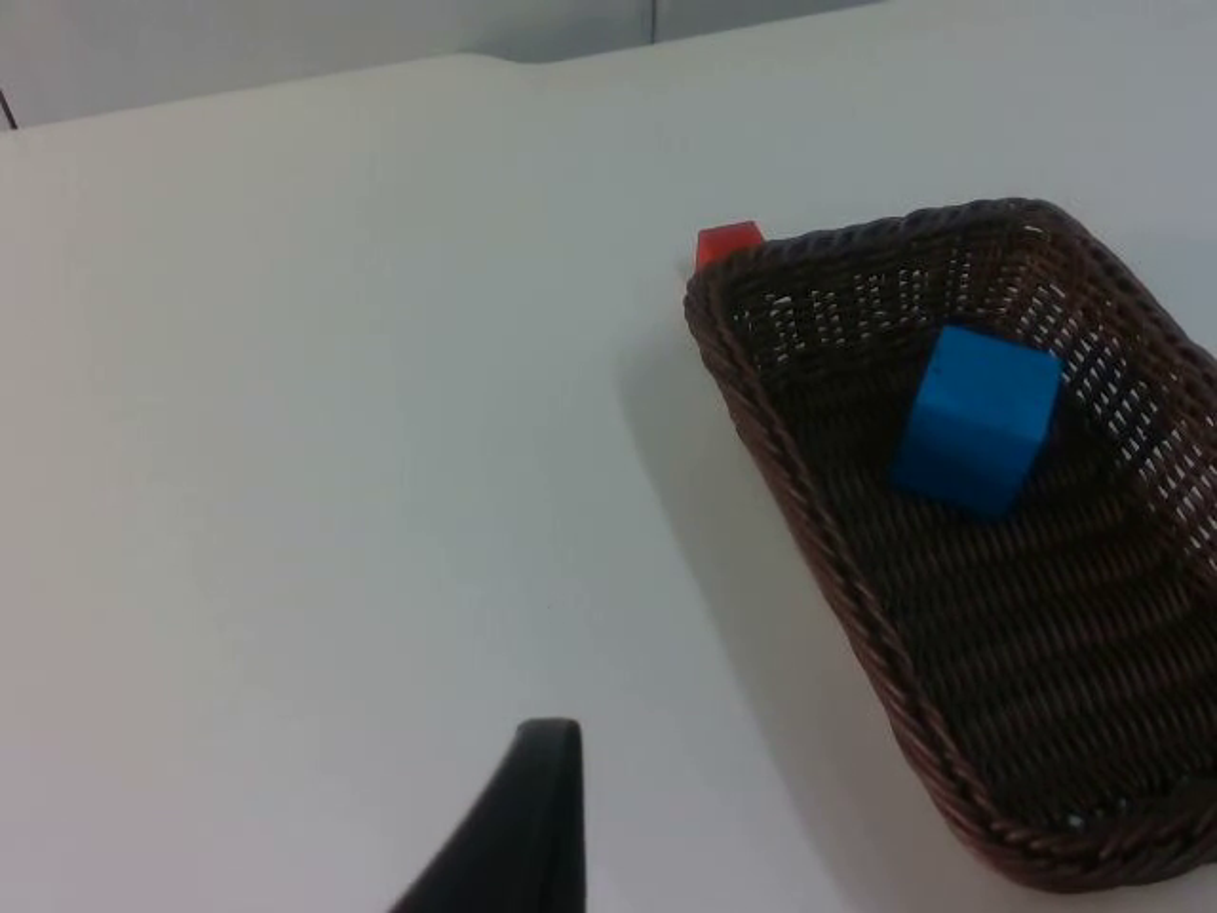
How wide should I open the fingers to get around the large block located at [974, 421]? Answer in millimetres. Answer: approximately 51mm
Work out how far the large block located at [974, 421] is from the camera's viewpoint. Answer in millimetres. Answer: approximately 454mm
